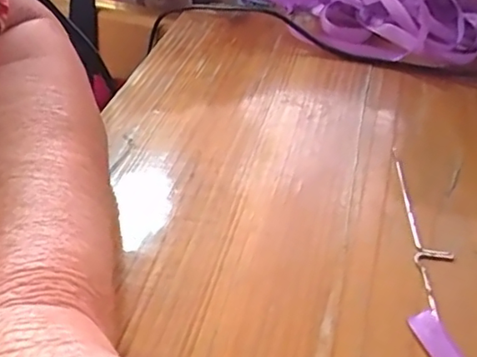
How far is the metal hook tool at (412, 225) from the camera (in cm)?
25.9
